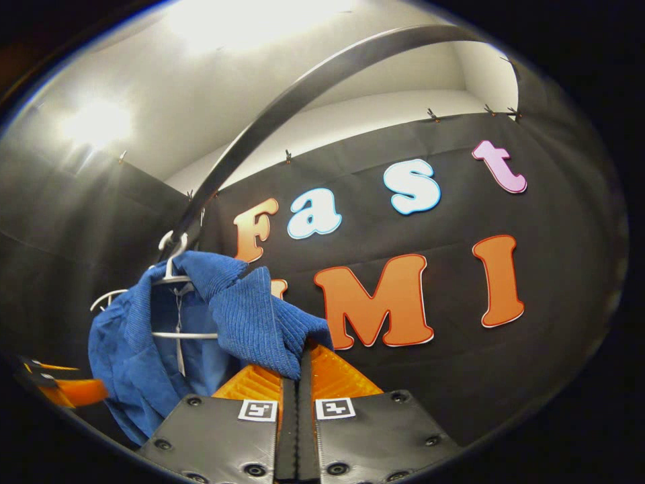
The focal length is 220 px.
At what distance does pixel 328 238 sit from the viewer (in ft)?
2.76

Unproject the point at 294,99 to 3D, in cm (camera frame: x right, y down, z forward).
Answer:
(-1.3, -10.0, 10.5)

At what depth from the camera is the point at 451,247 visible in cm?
62.2

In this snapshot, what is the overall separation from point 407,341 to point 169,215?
4.385 ft

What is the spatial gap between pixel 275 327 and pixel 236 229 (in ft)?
3.58

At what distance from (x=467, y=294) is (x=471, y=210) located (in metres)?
0.33

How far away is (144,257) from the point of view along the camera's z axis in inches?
30.89

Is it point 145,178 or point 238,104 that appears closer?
point 145,178

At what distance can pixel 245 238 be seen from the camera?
104.6 centimetres

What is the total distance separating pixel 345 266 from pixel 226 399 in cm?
71.4

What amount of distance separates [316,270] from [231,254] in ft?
1.68

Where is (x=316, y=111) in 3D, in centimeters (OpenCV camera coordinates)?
(-1.4, -150.1, 182.1)

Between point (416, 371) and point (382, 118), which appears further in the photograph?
point (382, 118)

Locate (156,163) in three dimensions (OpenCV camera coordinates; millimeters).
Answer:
(-1945, -1114, 1837)

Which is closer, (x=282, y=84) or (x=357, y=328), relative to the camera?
(x=357, y=328)

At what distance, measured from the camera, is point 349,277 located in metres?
0.74

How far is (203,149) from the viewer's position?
198.1 cm

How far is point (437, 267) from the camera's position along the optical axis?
2.028 ft

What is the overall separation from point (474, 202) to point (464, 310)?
1.423 ft

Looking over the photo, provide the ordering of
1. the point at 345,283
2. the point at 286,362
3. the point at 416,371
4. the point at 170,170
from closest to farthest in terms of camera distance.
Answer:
1. the point at 286,362
2. the point at 416,371
3. the point at 345,283
4. the point at 170,170

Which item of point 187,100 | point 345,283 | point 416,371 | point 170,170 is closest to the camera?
point 416,371

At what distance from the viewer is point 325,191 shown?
3.141ft

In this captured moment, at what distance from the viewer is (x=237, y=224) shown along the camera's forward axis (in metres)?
1.12
